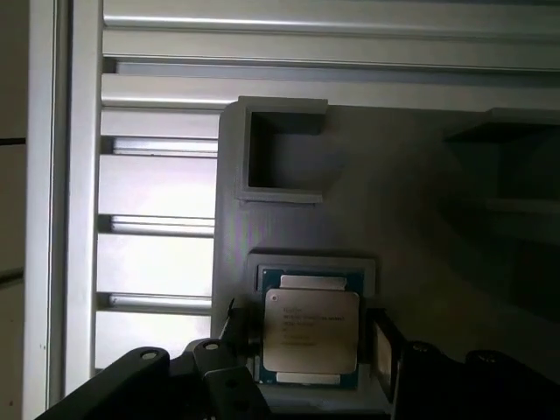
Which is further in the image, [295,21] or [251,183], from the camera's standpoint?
[295,21]

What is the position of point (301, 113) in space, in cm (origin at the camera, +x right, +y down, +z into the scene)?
(0.8, -3.8, 13.0)

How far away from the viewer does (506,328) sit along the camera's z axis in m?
0.167

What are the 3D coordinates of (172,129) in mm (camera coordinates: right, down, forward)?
(-54, -43, 172)

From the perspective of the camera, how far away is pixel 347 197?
0.541ft

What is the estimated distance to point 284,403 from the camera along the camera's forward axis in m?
0.166

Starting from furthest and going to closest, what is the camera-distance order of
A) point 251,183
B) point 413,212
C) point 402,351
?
1. point 413,212
2. point 251,183
3. point 402,351

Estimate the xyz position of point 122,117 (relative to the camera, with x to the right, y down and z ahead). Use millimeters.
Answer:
(-79, -48, 172)

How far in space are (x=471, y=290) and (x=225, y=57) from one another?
16.6cm

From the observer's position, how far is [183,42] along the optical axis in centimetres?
17.1

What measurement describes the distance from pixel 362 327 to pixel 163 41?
169 millimetres

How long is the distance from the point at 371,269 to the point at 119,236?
12.4cm

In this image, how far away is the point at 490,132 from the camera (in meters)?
0.146

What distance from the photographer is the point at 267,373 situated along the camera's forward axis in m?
0.157

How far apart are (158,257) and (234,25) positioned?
122mm

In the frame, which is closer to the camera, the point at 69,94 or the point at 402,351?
the point at 402,351

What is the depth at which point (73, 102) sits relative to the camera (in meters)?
0.173

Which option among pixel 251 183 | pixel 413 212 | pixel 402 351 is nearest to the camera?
pixel 402 351

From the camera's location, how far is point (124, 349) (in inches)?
6.94

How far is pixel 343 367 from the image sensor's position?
155 mm

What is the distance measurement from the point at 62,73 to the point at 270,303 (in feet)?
0.509

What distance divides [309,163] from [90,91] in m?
0.115

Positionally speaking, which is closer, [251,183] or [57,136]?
[251,183]
